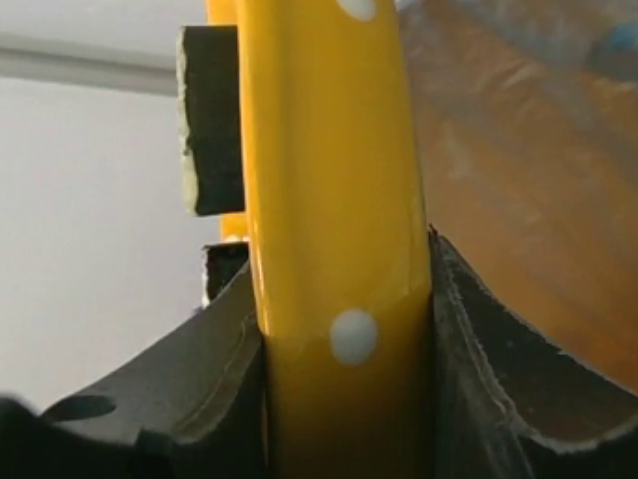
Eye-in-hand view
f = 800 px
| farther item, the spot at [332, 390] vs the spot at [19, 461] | spot at [332, 390] |
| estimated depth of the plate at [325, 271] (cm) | 10 |
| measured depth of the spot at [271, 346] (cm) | 10 |
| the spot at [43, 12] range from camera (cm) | 47 |
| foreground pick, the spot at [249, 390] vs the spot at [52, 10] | spot at [249, 390] |
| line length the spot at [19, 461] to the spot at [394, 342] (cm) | 7 |
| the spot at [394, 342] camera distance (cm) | 11 |
